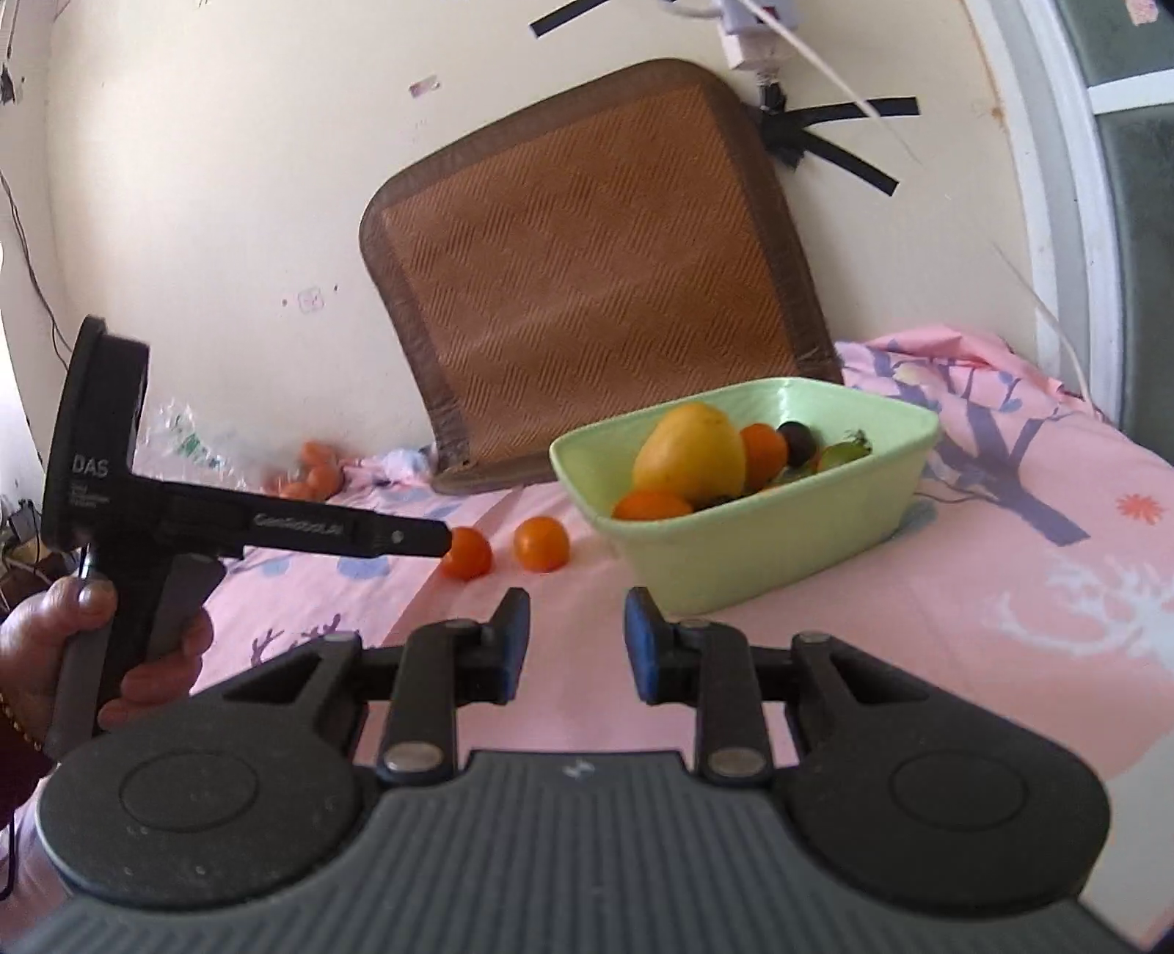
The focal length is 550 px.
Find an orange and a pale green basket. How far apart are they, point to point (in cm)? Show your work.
Orange: at (540, 541), depth ≈ 28.5 cm
Pale green basket: at (706, 561), depth ≈ 20.2 cm
Offset in the image plane ≈ 6.8 cm
Depth offset = 28.5 − 20.2 = 8.3 cm
Distance = √(offset in the image plane² + depth offset²) = √(6.8² + 8.3²) = 10.7 cm
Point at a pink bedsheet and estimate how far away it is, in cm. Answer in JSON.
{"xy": [1021, 588], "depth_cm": 16.3}
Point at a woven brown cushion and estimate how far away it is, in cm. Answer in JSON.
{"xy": [601, 253], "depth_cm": 45.1}
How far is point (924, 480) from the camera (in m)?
0.26
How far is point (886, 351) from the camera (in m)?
0.43
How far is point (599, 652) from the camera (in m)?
0.21
